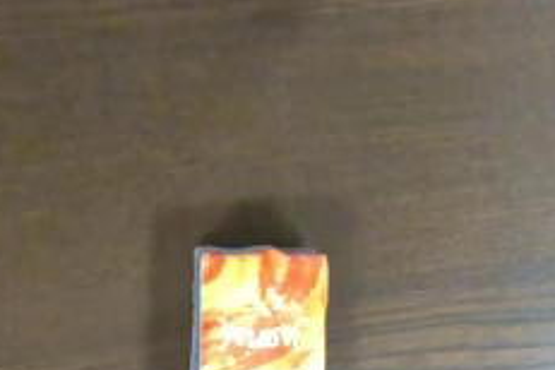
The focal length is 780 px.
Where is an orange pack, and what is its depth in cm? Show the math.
Position in the image: (258, 323)
Edges: (194, 342), (324, 344)
Span in pixels = sqrt((324 - 194)**2 + (344 - 342)**2) = 130 px
Real span ~ 5.1 cm
Depth = focal length * real span / span in pixels = 780 * 5.1 / 130 = 30.6 cm
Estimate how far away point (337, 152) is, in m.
0.339
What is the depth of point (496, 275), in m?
0.348
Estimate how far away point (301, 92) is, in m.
0.336
